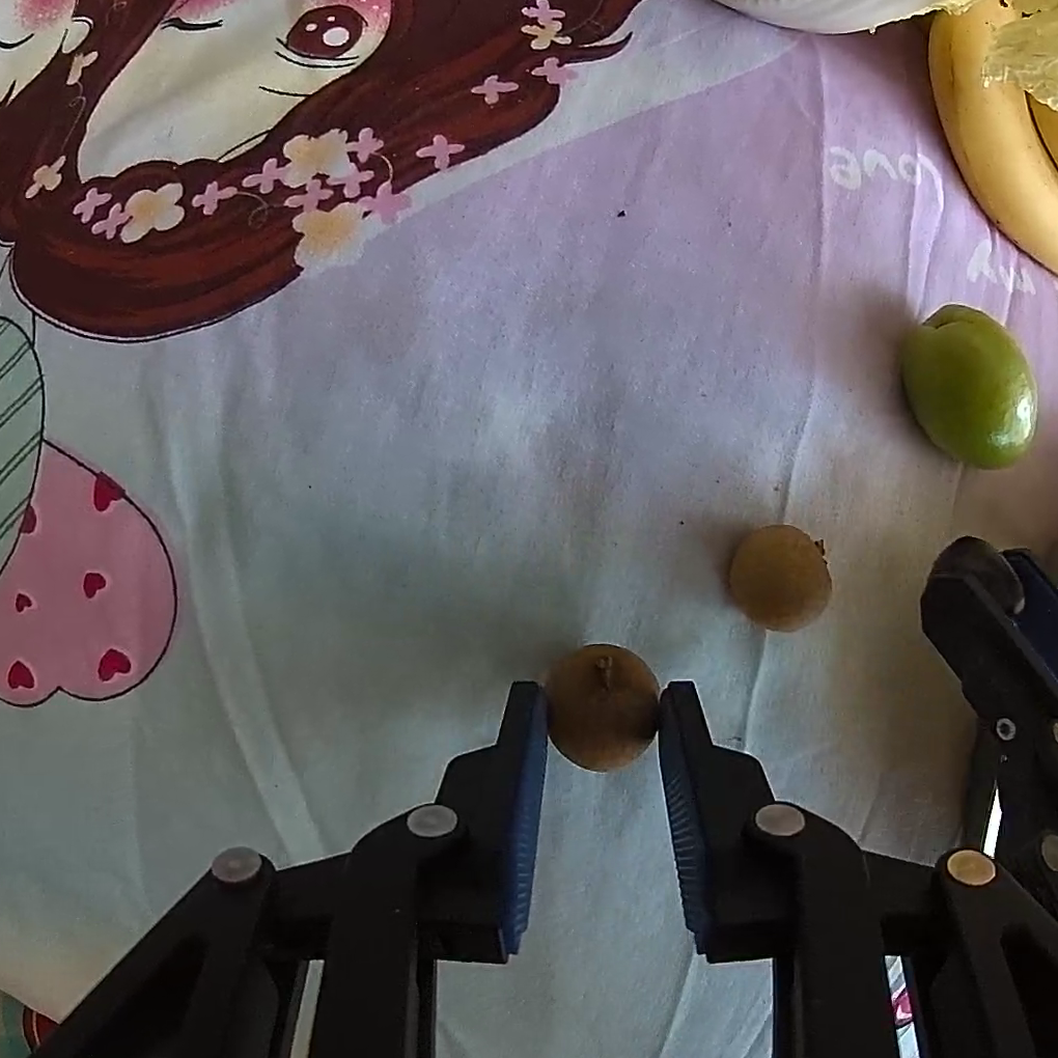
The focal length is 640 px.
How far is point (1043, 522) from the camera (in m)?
0.192
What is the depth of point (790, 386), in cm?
15.7
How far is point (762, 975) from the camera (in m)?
0.166
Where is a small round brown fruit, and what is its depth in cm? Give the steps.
Pixel: (780, 581)
Edge pixels: (780, 525), (780, 631)
Span in pixels = 631 - 525 = 106 px
True span ≈ 2.5 cm
Distance from the camera = focal length * true span / span in pixels = 640 * 2.5 / 106 = 15.1 cm
